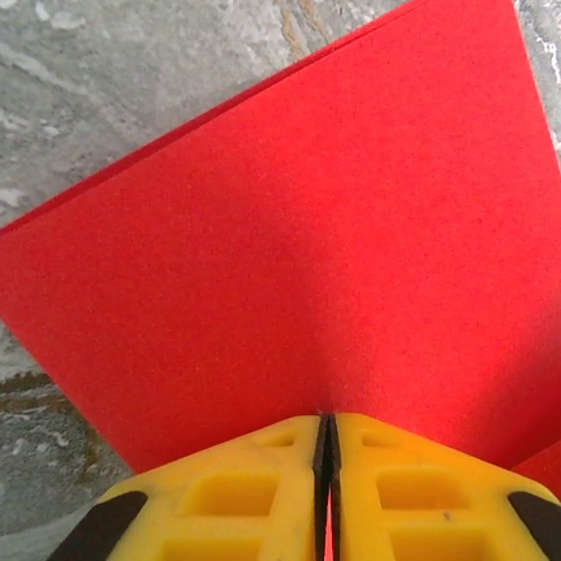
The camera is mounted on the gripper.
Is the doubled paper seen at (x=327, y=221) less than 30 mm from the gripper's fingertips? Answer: No
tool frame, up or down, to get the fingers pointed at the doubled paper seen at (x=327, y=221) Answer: Up
